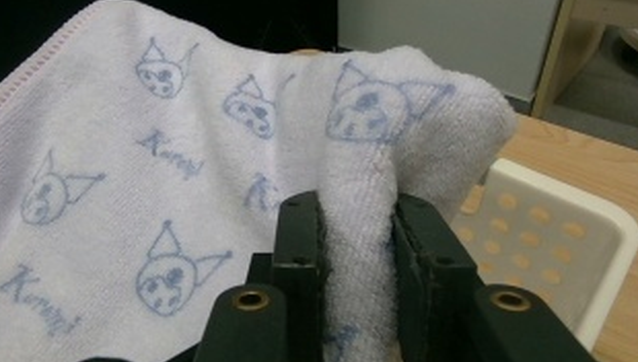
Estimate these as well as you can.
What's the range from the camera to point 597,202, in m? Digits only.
0.19

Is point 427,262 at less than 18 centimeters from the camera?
yes

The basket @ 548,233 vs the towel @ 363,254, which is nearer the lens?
towel

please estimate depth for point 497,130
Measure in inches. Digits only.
4

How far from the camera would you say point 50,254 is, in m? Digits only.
0.12

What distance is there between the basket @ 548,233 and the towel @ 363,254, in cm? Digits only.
15

